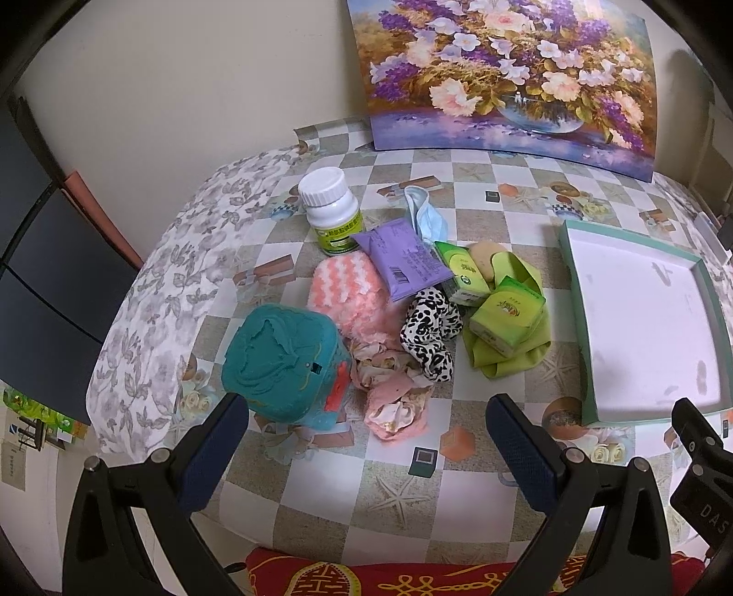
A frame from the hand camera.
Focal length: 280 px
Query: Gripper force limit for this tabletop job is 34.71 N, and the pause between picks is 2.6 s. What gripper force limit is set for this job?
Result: The gripper force limit is set to 34.71 N.
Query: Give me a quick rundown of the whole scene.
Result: Two dark gripper jaws reach over a table with a checked, starfish-printed cover. A loose cluster of household items sits in the middle, including a bottle, a purple packet, green boxes, fabric pieces and a teal container, with an empty tray on the right. A large floral picture leans against the wall at the back.
Query: Compute the norm of the vector from the flat purple packet near x=403, y=261 to the hard teal box near x=281, y=360.
Result: About 14cm apart.
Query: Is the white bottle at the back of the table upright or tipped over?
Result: Upright
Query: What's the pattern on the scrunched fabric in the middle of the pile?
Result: It has black animal-print spots on a white background.
